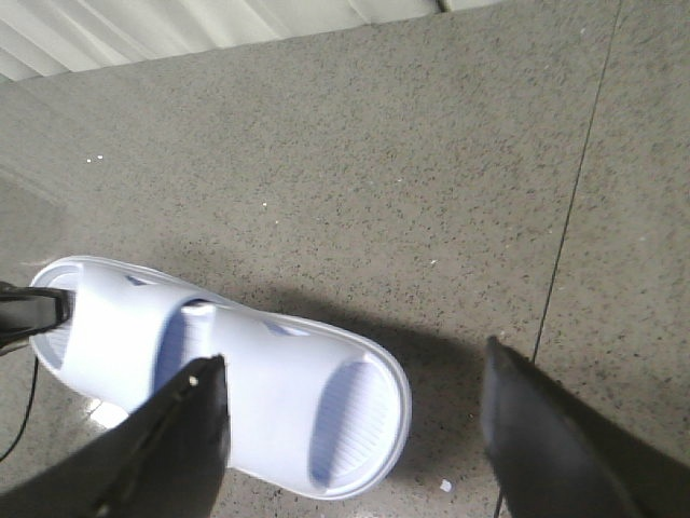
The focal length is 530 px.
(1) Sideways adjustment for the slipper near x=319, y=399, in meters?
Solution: Probably 0.016 m to the left.
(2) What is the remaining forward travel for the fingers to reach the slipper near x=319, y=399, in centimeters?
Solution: Around 14.6 cm forward.
